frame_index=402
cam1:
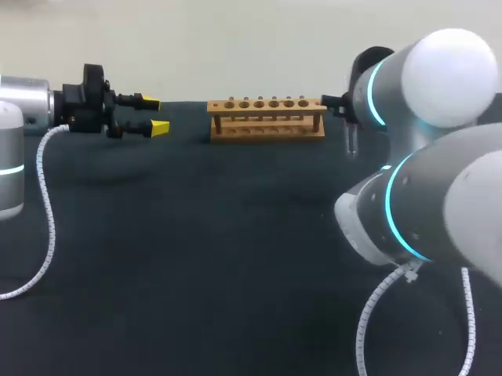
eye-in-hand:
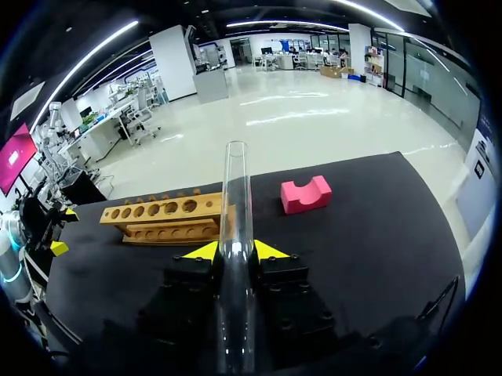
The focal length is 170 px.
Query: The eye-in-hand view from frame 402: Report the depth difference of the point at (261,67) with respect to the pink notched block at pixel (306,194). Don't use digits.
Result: four hundred ninety-one centimetres
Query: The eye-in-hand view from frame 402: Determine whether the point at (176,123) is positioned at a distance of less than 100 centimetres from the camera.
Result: no
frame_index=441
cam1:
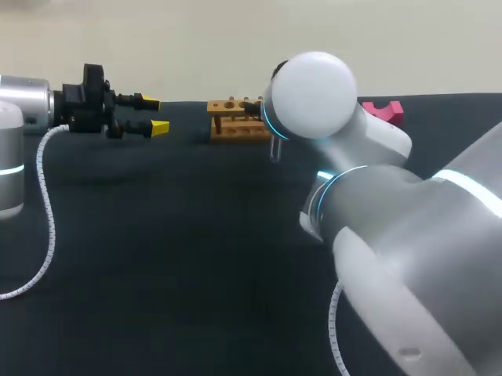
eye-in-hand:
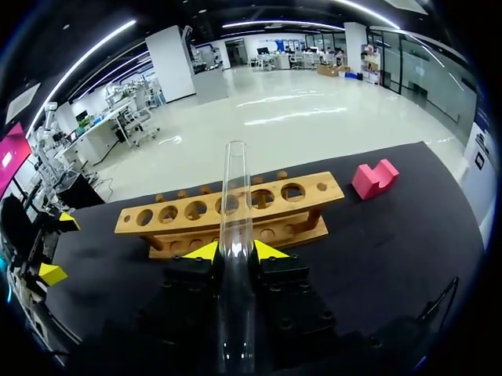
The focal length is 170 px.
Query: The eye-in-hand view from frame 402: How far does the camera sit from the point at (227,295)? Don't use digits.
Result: nine centimetres
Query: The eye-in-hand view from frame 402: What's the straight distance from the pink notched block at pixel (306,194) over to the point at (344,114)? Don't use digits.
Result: two hundred eighty-one centimetres
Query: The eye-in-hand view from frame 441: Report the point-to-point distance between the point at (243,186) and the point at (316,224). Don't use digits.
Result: eleven centimetres
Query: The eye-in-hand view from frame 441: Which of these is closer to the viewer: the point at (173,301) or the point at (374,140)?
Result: the point at (173,301)
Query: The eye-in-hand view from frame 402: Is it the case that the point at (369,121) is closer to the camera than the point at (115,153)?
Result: yes
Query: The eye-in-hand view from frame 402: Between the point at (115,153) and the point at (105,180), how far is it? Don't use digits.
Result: ninety-three centimetres
